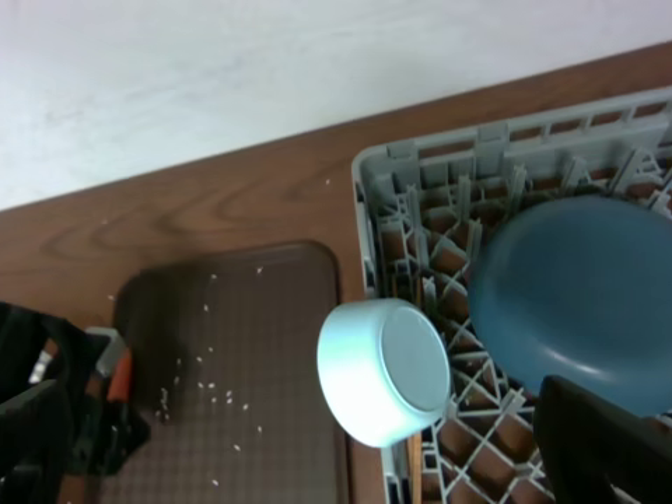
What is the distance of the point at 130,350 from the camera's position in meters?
0.562

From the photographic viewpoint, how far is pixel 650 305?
0.365 metres

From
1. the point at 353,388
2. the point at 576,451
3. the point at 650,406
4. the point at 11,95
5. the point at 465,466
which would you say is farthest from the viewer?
the point at 11,95

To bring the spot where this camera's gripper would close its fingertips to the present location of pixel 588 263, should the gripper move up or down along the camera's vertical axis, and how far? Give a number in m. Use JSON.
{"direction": "up", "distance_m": 0.025}

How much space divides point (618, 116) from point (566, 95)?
11.1 cm

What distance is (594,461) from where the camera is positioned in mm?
80

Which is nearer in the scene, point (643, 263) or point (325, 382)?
point (325, 382)

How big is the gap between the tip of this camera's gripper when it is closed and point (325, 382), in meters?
0.252

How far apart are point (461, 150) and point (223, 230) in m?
0.323

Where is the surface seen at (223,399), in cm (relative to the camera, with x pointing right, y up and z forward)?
(-12.9, -16.8, 51.0)

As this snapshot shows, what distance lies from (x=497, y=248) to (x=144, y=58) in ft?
1.474

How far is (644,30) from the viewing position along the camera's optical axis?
57.6 centimetres

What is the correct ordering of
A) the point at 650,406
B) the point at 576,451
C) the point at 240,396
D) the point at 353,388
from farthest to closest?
the point at 240,396, the point at 650,406, the point at 353,388, the point at 576,451

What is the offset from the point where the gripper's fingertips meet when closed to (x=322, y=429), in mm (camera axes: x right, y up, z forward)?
(-7, -151, 380)

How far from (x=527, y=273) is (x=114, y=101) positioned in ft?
1.741

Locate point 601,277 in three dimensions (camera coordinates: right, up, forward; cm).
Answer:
(21.3, -2.1, 38.1)

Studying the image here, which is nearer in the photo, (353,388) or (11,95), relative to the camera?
(353,388)

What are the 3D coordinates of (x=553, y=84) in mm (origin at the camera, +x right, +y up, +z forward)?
(280, 216, 605)

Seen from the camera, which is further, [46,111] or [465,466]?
[46,111]

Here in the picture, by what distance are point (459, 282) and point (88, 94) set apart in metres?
0.511

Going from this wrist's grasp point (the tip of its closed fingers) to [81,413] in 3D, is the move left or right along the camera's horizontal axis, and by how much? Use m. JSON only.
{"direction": "left", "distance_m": 0.223}

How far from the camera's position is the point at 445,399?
35.9 centimetres

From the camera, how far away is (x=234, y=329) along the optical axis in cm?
54.6

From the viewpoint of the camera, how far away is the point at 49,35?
484 mm

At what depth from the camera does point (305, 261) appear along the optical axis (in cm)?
56.6

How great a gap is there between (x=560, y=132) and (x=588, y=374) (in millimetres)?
263

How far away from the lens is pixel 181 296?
583 mm
